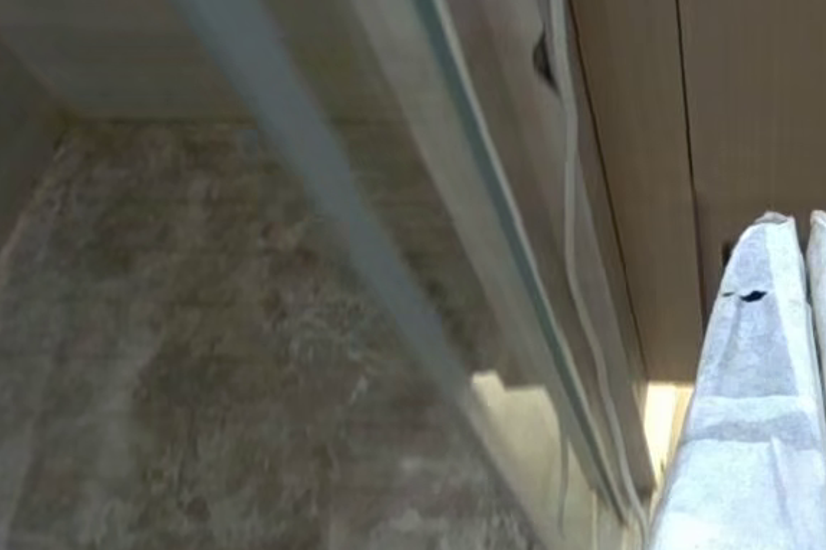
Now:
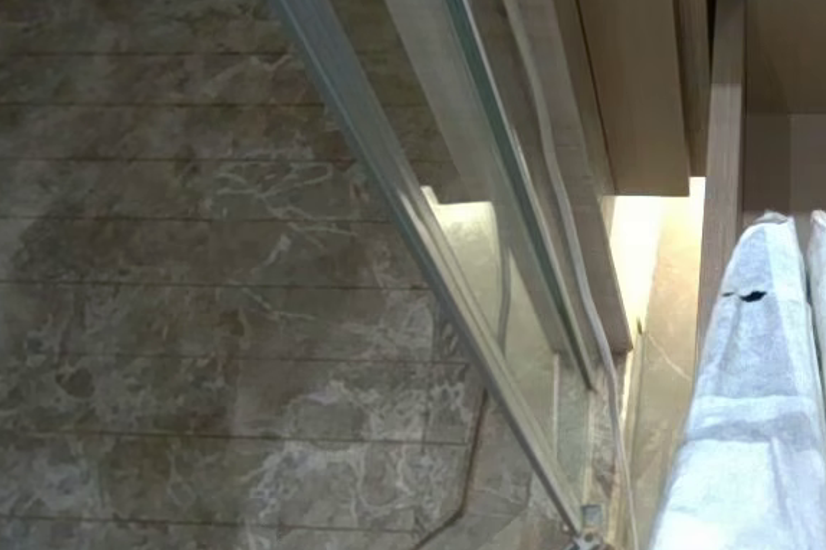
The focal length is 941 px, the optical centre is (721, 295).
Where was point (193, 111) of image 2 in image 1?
[278, 258]
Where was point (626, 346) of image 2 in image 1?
[651, 485]
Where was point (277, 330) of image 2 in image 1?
[359, 463]
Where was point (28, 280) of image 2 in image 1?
[147, 415]
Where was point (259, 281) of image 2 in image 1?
[342, 418]
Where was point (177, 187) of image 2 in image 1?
[269, 331]
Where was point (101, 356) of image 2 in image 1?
[214, 485]
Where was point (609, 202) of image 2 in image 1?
[646, 394]
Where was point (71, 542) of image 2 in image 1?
out of view
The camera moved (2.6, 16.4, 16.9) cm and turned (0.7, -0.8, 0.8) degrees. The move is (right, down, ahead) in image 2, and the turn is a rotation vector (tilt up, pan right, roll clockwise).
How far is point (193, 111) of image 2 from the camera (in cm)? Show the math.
Match in image 1: (278, 258)
Lens distortion: small
With the camera's turn undone = (278, 258) rotated by (-0.7, 0.8, -0.8) degrees = (294, 276)
Disparity in y = 276 - 111 = 165 px
Pixels from centre = 276 - 295 = -19 px
Depth = (focal length × move down - pixels from centre × move ahead) / disparity = (941 × 16.4 - (-19) × 16.9) / 165 = (15432.4 - (-321.1)) / 165 = 15753.5 / 165 = 95.5 cm
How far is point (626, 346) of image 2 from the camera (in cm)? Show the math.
Match in image 1: (651, 485)
Lens distortion: small
With the camera's turn undone = (651, 485) rotated by (-0.7, 0.8, -0.8) degrees = (667, 498)
Disparity in y = 498 - 346 = 152 px
Pixels from centre = 498 - 295 = 203 px
Depth = (focal length × move down - pixels from centre × move ahead) / disparity = (941 × 16.4 - 203 × 16.9) / 152 = (15432.4 - 3430.7) / 152 = 12001.7 / 152 = 79.0 cm
